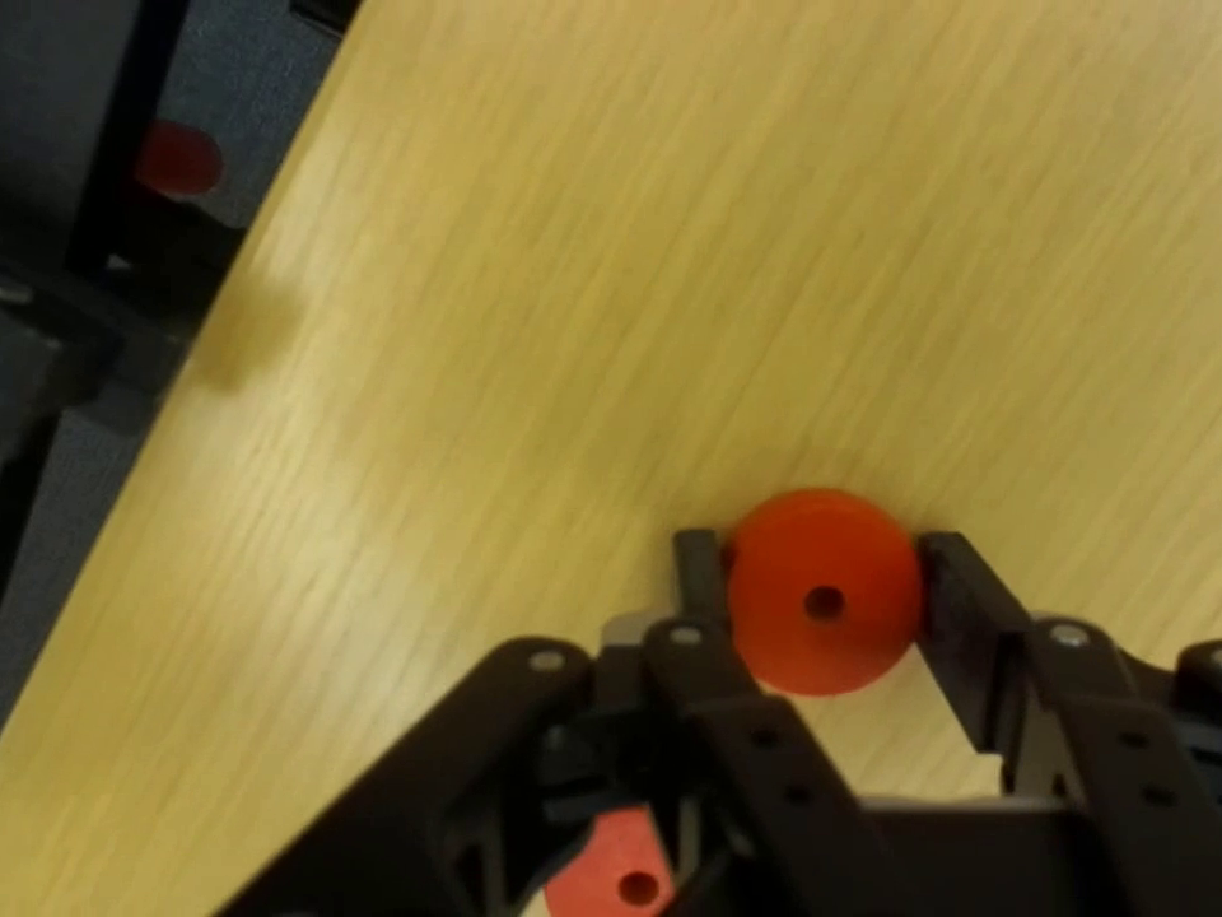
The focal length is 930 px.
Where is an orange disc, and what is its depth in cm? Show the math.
Location: (828, 596)
Edges: (826, 489), (826, 694)
Size in the image = 694 - 489 = 205 px
Real size ≈ 3.6 cm
Distance from the camera = focal length · real size / size in the image = 930 · 3.6 / 205 = 16.3 cm
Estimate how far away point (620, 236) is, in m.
0.158
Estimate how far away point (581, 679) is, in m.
0.117
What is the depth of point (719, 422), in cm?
16.6
